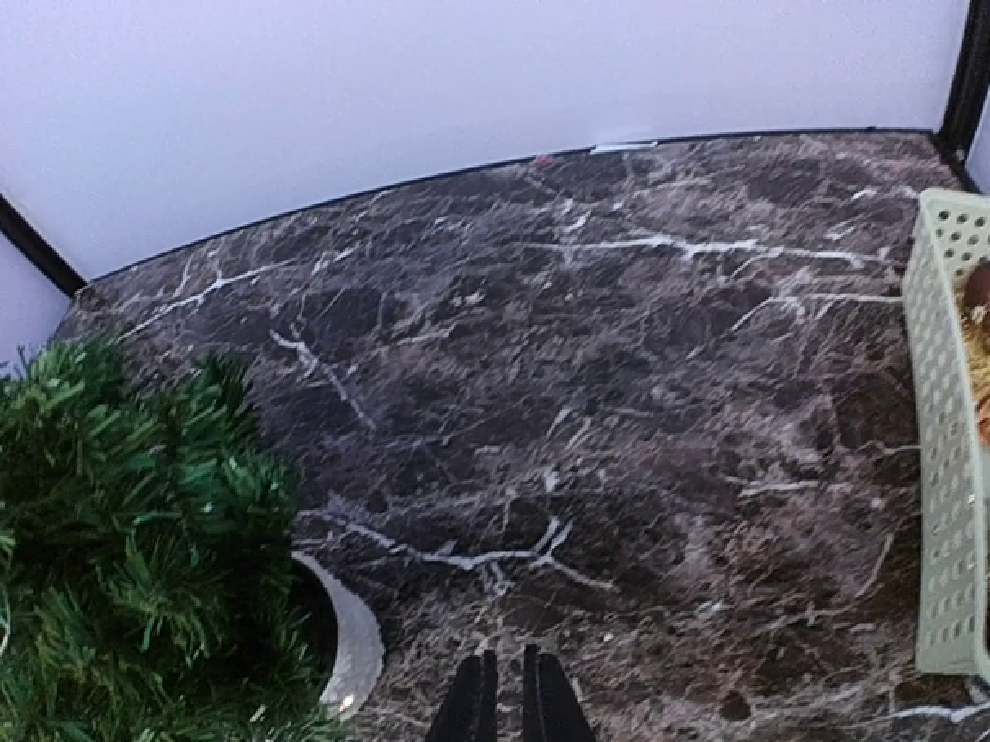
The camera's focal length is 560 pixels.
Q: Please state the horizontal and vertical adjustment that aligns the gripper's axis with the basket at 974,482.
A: Move 20.7 centimeters to the right and 2.9 centimeters down.
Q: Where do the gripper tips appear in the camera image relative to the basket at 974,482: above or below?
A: The gripper tips appear below the basket at 974,482 in the camera image.
